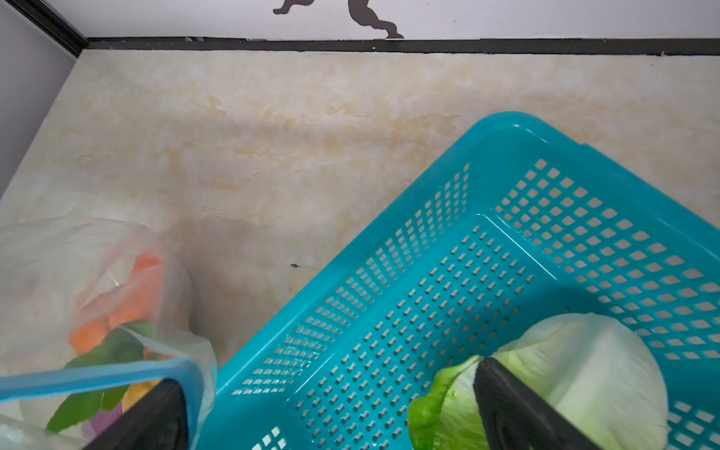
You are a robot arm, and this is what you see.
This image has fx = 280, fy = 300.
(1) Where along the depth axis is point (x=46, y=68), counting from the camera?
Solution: about 19.2 inches
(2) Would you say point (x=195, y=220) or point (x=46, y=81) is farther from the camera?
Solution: point (x=46, y=81)
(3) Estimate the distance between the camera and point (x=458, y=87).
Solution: about 14.0 inches
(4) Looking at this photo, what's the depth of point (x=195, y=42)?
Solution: about 18.0 inches
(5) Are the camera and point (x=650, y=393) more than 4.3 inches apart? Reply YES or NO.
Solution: YES
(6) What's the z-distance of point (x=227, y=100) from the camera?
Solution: about 15.8 inches
